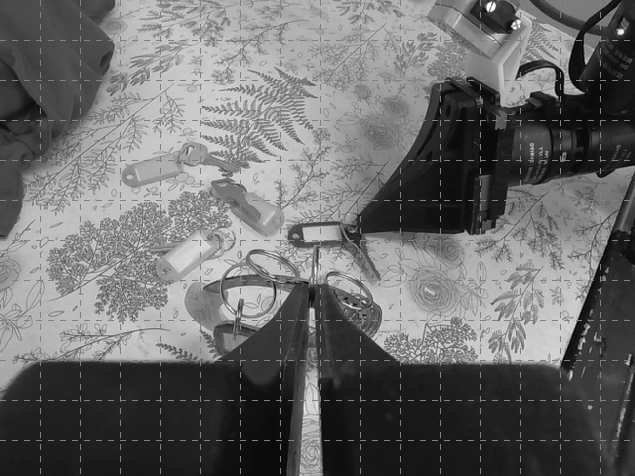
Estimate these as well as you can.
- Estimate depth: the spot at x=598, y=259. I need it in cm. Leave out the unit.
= 34.3
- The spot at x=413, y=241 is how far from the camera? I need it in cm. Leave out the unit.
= 32.0
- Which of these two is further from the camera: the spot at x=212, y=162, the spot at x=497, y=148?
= spot at x=212, y=162
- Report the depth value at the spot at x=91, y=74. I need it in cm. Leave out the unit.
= 30.8
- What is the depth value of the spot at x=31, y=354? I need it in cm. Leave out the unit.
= 23.3
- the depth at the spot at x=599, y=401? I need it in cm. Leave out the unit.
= 27.6
